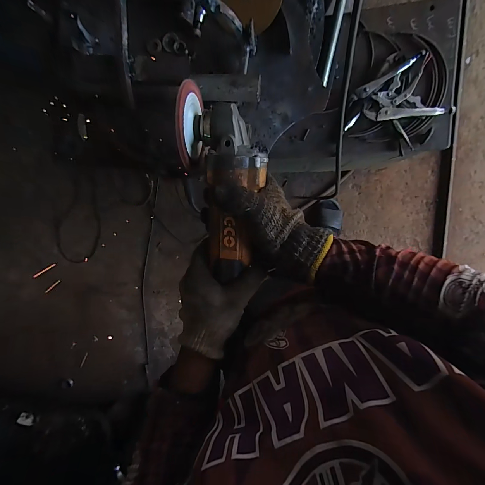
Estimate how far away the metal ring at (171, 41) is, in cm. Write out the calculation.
Endpoints: (170, 31), (170, 52)
Physical size ≈ 3.1 cm
Size in pixels = 52 - 31 = 21 px
Focal length ≈ 270 px
Distance from the camera = focal length · physical size / size in pixels = 270 · 3.1 / 21 = 39.9 cm
